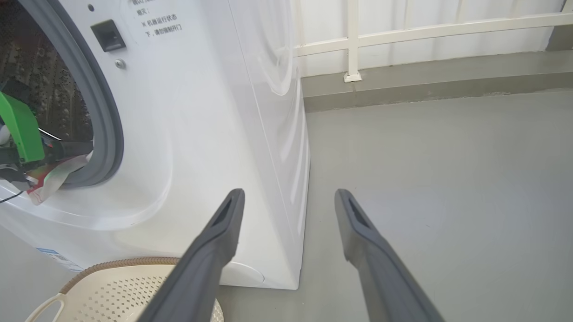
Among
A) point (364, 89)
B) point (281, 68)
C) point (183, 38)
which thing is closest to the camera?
point (183, 38)

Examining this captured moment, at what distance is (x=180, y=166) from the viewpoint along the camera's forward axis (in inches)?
8.89

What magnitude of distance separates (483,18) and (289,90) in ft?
2.797

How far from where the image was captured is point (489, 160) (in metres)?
0.593

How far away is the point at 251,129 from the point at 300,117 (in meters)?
0.338

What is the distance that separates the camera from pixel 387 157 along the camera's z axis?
0.667 meters

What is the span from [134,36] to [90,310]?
0.478 m

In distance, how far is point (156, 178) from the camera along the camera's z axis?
0.863 ft

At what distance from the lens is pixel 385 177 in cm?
60.9

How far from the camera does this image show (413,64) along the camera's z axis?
94.2 centimetres

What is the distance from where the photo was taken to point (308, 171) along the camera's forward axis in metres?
0.633

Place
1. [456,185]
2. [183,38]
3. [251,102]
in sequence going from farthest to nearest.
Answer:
[456,185]
[251,102]
[183,38]

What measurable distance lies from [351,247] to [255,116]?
0.165 m

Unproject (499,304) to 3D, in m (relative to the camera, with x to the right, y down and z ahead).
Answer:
(0.337, 0.227, 0.349)

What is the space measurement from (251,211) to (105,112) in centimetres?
17.7

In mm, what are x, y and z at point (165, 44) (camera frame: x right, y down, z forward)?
(-83, -80, 151)

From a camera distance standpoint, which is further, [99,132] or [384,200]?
[384,200]

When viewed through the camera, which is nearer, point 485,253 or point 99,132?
point 99,132

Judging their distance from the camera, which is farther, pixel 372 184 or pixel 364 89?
pixel 364 89

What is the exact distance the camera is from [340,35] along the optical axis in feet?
2.744

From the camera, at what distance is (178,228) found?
0.992ft

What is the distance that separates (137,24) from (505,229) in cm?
64.9

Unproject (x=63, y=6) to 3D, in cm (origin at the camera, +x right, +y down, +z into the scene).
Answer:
(-16.9, -11.8, 15.8)
